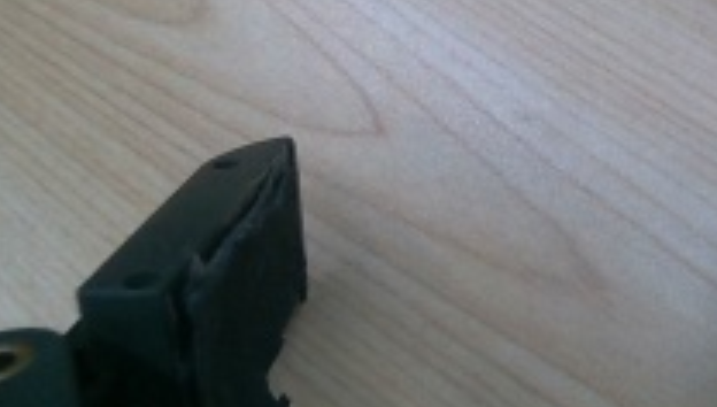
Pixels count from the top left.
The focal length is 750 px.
**nearer the camera? the point at <198, 229> or the point at <308, 74>**
the point at <198, 229>

**nearer the camera? the point at <673, 298> or the point at <315, 74>**
the point at <673, 298>

**nearer the camera? the point at <253, 398> or the point at <380, 377>**
the point at <253, 398>

**What's the depth of the point at <673, 8> in this frame?**
about 0.120 metres

**Find the distance between the point at <380, 377> and the point at <315, 74>.**
about 0.051 metres

